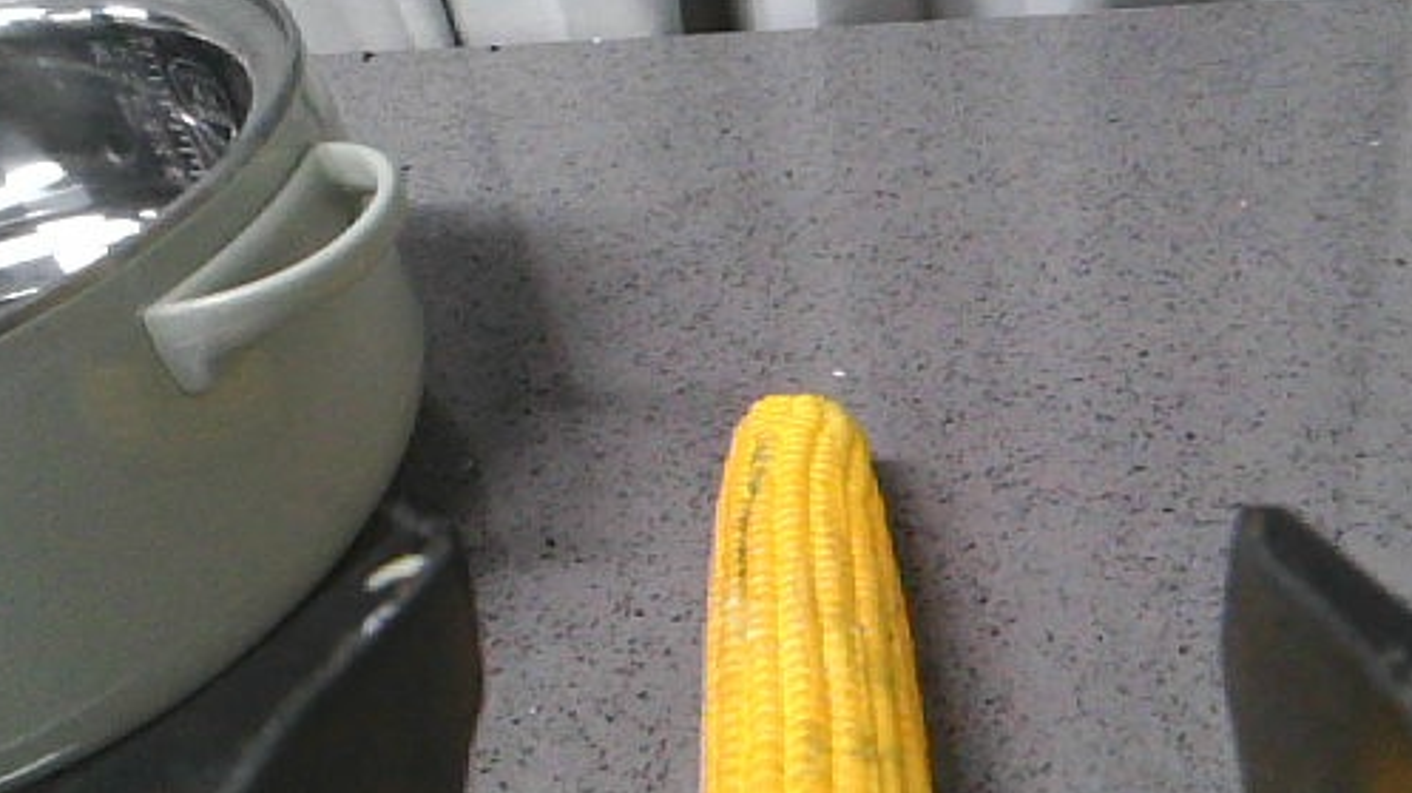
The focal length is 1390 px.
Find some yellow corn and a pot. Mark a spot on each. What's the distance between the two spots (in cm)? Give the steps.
Yellow corn: at (816, 785), depth ≈ 27.6 cm
Pot: at (171, 322), depth ≈ 30.9 cm
Difference across the image ≈ 16.8 cm
Depth difference = 30.9 - 27.6 = 3.3 cm
Total distance = √(difference across the image² + depth difference²) = √(16.8² + 3.3²) = 17.1 cm
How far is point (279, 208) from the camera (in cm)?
34.2
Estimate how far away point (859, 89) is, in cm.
60.8
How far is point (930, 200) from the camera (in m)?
0.531
